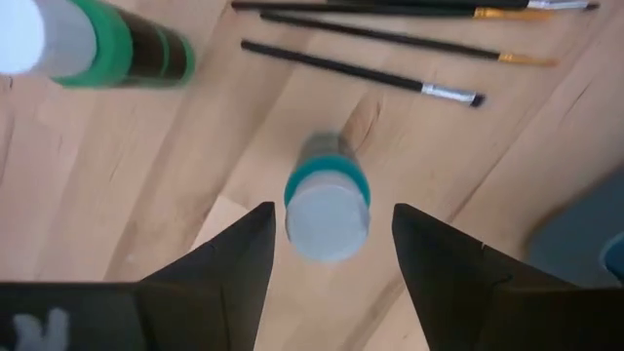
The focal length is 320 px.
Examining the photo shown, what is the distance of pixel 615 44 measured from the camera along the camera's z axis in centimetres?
16.9

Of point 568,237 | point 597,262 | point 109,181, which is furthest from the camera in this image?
point 109,181

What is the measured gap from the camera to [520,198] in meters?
0.19

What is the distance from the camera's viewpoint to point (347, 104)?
184mm

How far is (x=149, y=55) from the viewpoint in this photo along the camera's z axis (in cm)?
13.8

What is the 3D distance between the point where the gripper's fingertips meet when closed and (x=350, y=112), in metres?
0.10

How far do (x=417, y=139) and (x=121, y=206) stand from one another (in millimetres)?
194

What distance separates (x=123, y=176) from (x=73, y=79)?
10.2cm

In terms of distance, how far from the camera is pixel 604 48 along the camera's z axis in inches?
6.68

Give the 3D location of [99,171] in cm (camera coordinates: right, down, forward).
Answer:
(-13.4, -0.4, 20.2)

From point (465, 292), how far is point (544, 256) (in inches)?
5.95

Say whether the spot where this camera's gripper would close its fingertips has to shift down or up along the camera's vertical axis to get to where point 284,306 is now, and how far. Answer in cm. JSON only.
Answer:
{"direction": "down", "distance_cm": 7.3}

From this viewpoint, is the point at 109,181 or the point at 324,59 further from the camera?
the point at 109,181

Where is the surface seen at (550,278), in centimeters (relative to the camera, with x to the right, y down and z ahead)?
(4.6, 1.9, 6.0)

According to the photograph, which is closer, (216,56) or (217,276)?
(217,276)

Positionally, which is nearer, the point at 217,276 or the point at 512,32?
the point at 217,276

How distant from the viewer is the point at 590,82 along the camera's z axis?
174 mm

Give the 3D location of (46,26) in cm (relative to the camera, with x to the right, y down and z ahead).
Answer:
(-7.8, -4.5, 9.3)

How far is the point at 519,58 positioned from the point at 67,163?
27.7 cm

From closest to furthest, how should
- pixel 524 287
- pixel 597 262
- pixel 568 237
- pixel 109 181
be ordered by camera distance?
pixel 524 287
pixel 597 262
pixel 568 237
pixel 109 181

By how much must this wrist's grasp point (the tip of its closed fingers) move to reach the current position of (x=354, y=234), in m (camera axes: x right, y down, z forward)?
(0.003, -0.001, -0.013)

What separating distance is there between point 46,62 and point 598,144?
0.26 m

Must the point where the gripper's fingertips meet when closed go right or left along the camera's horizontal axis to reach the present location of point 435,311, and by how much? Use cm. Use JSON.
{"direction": "right", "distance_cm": 2.1}

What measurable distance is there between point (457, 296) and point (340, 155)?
0.221 ft

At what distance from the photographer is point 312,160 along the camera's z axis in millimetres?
116

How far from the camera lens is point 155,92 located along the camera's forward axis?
0.611 ft

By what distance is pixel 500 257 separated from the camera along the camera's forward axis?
0.07 meters
